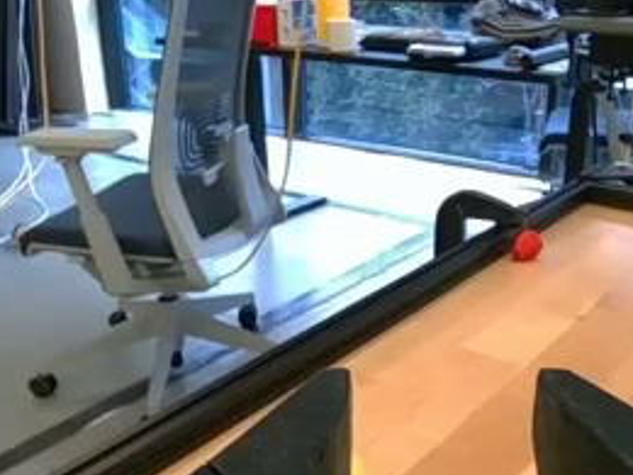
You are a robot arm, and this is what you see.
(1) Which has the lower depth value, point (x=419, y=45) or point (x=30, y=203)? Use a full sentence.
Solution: Out of point (x=419, y=45) and point (x=30, y=203), closest to the camera is point (x=419, y=45).
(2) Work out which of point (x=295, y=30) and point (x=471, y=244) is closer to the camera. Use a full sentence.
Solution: In the depth comparison of point (x=295, y=30) and point (x=471, y=244), the closer one is point (x=471, y=244).
